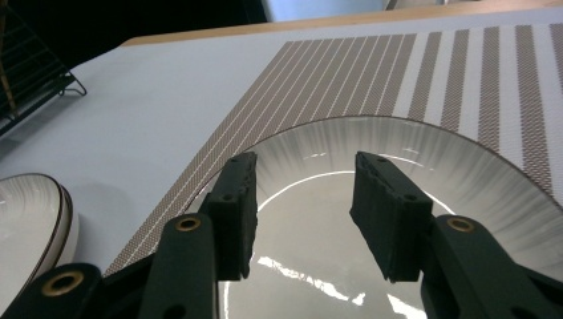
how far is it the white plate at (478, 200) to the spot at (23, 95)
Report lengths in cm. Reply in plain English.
Looks like 54.0 centimeters.

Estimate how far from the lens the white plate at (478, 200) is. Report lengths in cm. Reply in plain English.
14.1 centimeters from the camera.

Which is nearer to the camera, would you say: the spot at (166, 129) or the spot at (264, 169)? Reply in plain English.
The spot at (264, 169) is nearer the lens.

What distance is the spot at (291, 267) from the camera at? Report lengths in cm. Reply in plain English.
15.6 centimeters, roughly.

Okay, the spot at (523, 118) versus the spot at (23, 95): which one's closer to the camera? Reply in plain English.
The spot at (523, 118), by the look of it.

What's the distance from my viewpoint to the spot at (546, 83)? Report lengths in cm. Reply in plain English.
Maybe 20.0 centimeters.

